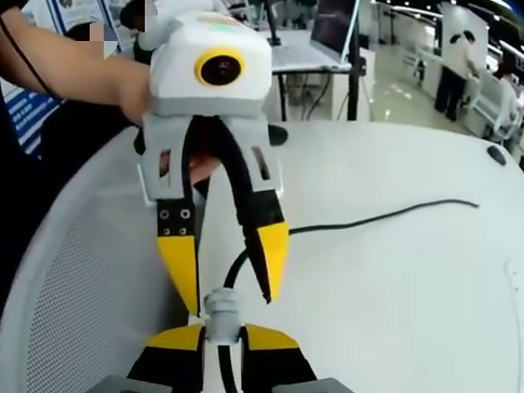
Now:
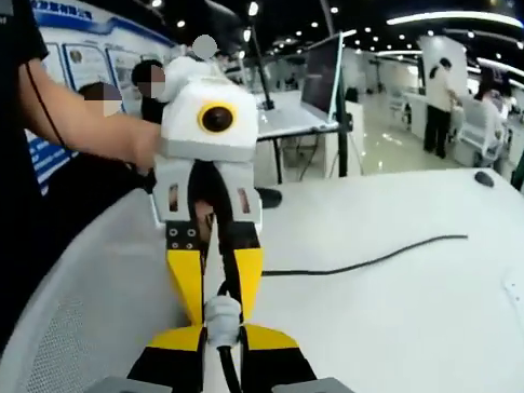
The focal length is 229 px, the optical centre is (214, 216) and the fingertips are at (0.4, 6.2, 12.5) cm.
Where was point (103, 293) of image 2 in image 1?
[97, 242]
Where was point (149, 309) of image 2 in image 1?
[146, 254]
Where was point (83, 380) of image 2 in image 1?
[84, 342]
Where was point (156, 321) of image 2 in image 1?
[153, 268]
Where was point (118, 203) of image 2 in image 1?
[110, 144]
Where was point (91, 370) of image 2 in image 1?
[90, 329]
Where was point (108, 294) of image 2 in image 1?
[102, 243]
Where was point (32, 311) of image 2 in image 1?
[24, 275]
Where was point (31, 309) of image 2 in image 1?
[23, 273]
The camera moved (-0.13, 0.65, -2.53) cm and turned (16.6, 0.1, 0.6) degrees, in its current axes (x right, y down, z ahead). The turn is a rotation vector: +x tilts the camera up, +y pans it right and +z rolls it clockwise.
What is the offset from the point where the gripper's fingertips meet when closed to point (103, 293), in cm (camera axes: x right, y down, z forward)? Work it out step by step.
Same point in image 1: (97, 242)
Lens distortion: too large to triangulate
Depth by eye ≈ 26.0 cm
Right of the camera ≈ -14.5 cm
Down from the camera ≈ 10.0 cm
From the fingertips = (right, down, depth) - fingertips = (-14.5, 10.0, 26.0) - (0.4, 6.2, 12.5) = (-14.9, 3.8, 13.5) cm
Would closing now pinch that exact spot? no
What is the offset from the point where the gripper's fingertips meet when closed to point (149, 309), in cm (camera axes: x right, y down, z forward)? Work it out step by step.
Same point in image 1: (146, 254)
Lens distortion: too large to triangulate
Depth by eye ≈ 29.5 cm
Right of the camera ≈ -9.2 cm
Down from the camera ≈ 13.2 cm
From the fingertips = (right, down, depth) - fingertips = (-9.2, 13.2, 29.5) - (0.4, 6.2, 12.5) = (-9.6, 7.0, 17.0) cm
Would closing now pinch that exact spot? no
